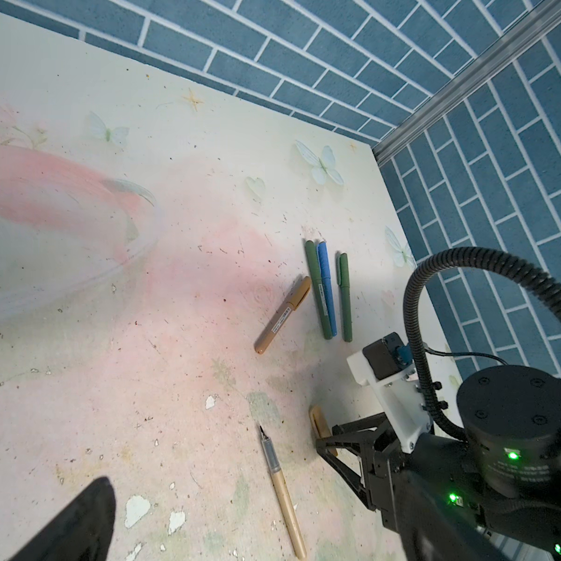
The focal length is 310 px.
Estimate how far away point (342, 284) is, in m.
0.48
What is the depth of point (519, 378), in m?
0.20
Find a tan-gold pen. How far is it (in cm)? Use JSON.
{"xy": [298, 297], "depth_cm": 41.0}
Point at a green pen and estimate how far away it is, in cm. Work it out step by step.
Pixel: (310, 244)
Opposite edges: (309, 240), (327, 339)
Apparent size = sqrt((327 - 309)^2 + (339 - 240)^2) = 101 px
True size: about 13.7 cm
Depth = focal length * true size / apparent size = 310 * 13.7 / 101 = 42.0 cm
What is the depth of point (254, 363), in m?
0.35
